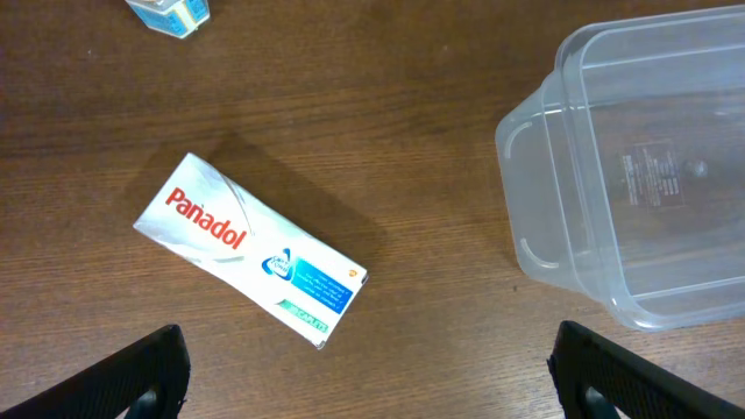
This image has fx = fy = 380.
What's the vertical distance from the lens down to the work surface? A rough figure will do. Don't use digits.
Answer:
Two hundred forty-one millimetres
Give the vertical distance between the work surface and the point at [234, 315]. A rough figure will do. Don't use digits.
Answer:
Zero millimetres
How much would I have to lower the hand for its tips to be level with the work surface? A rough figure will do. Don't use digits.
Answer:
One hundred forty-three millimetres
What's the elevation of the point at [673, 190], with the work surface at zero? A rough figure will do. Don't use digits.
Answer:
Zero millimetres
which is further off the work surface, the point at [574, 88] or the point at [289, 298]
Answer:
The point at [574, 88]
